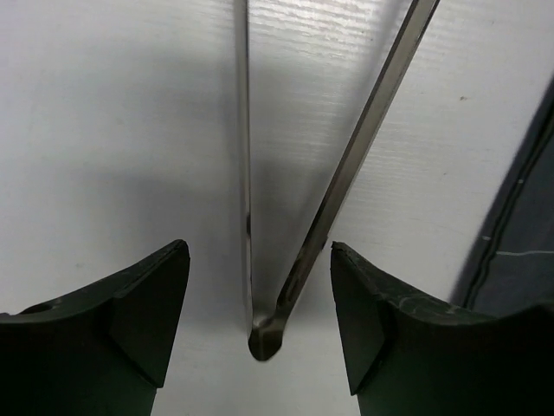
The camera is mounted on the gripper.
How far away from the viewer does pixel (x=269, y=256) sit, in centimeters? 17.4 centimeters
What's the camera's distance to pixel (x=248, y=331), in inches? 7.6 inches
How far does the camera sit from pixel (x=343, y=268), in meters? 0.121 meters
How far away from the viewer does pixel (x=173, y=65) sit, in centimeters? 13.5 centimeters
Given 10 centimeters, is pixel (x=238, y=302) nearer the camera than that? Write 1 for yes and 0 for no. 0
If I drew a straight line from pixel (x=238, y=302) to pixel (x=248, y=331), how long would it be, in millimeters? 21 millimeters
